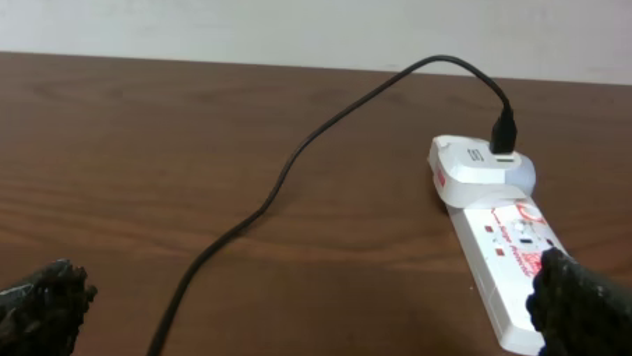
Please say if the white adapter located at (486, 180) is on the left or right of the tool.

right

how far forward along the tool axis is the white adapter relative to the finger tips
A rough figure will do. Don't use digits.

twenty-one centimetres

